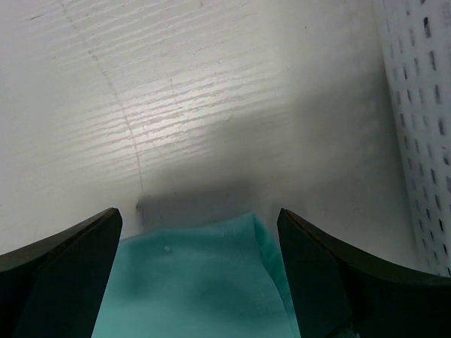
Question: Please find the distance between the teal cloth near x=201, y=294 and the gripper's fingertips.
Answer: ~2.3in.

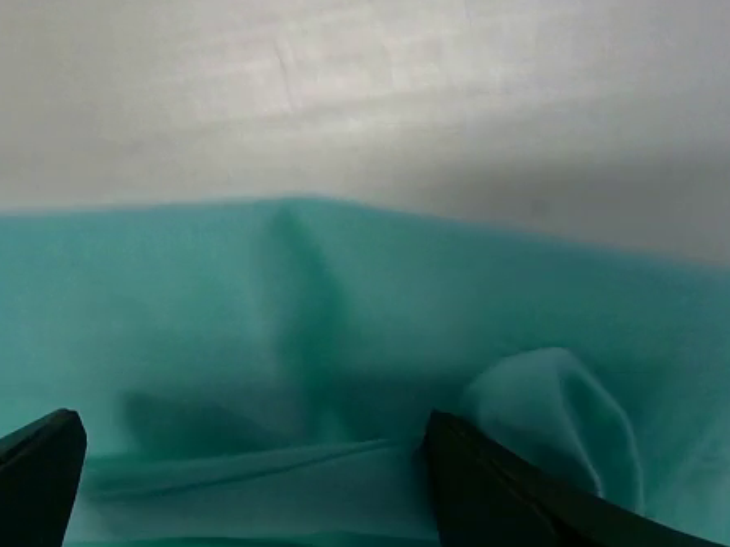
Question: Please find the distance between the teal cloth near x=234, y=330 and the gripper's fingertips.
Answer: ~1.0in.

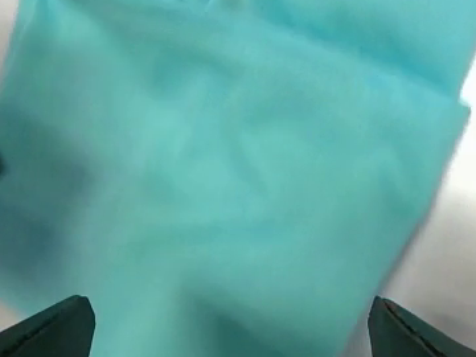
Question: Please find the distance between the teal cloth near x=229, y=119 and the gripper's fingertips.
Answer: ~4.2in.

